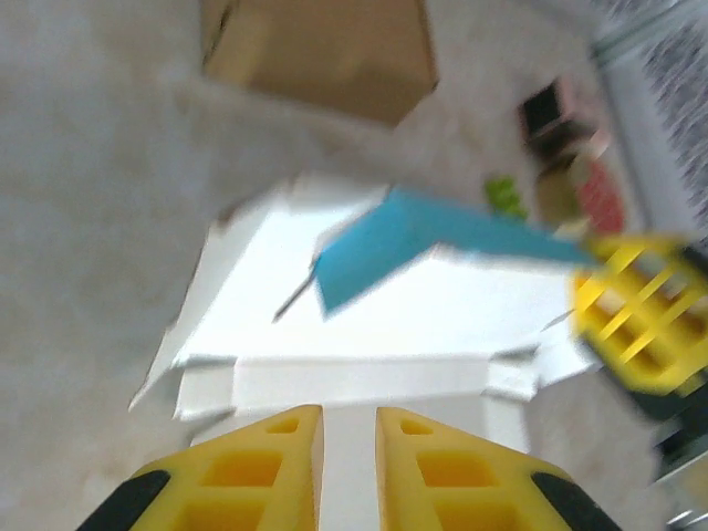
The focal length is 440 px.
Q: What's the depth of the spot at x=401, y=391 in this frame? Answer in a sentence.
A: The z-distance from the camera to the spot at x=401, y=391 is 0.28 m.
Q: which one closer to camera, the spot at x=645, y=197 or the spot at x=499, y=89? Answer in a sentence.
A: Of the spot at x=645, y=197 and the spot at x=499, y=89, the shallower in depth is the spot at x=499, y=89.
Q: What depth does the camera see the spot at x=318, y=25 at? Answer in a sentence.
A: Seen from the camera, the spot at x=318, y=25 lies at a depth of 0.25 m.
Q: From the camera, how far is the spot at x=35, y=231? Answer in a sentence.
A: Looking through the camera, the spot at x=35, y=231 is about 0.19 m away.
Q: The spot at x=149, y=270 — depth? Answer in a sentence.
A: Along the camera's viewing axis, the spot at x=149, y=270 is 0.21 m out.
